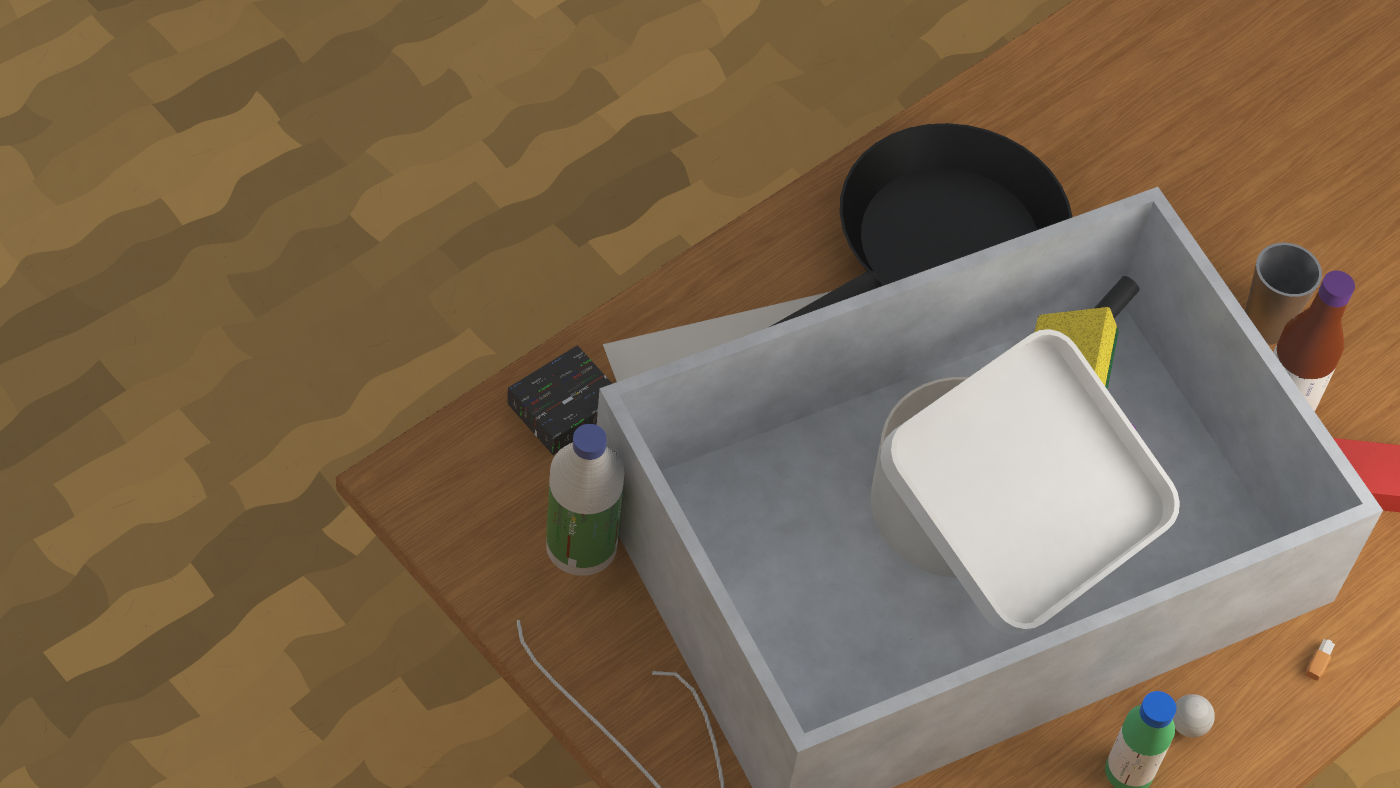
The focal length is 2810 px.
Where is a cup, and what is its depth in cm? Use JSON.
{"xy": [1281, 287], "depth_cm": 285.0}
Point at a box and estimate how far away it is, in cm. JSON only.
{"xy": [559, 398], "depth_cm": 272.1}
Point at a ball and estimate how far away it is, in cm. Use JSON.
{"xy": [1193, 716], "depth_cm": 257.4}
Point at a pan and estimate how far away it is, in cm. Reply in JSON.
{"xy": [939, 202], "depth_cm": 292.0}
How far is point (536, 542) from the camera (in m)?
2.666
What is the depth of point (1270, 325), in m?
2.823
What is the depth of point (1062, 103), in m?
3.011
